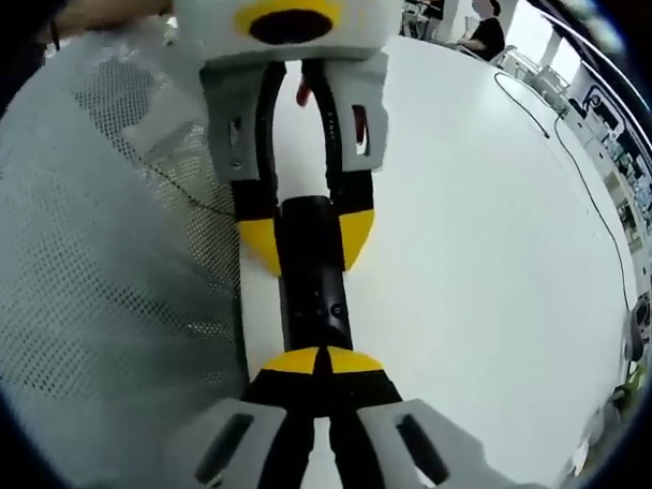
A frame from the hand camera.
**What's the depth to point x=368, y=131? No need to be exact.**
4 in.

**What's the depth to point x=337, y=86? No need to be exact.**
3 in.

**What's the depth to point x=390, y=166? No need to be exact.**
8 in.

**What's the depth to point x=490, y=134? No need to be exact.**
10 in.

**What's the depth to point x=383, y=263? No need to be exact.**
6 in.

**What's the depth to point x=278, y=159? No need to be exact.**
8 in.

